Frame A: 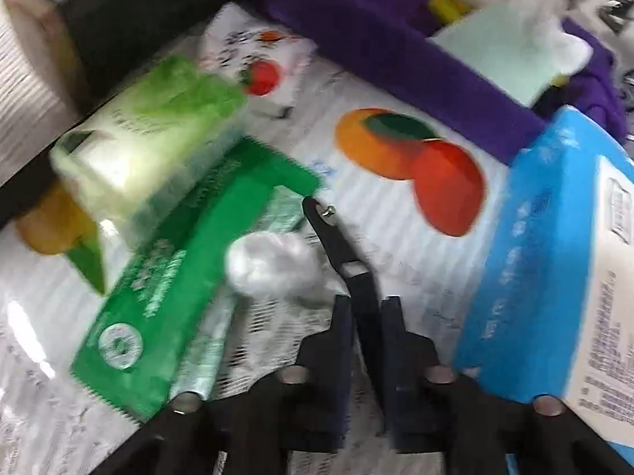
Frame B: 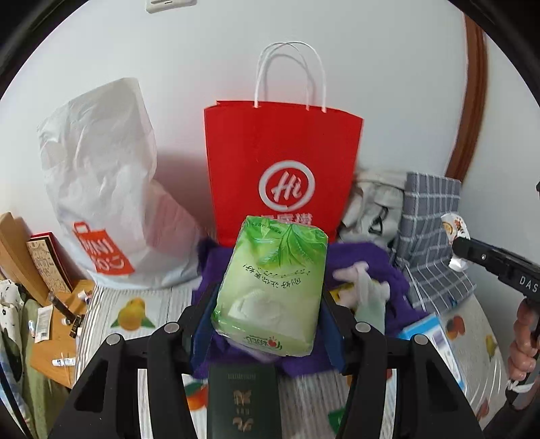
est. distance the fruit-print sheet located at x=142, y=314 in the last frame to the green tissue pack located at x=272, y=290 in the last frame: 29.7 cm.
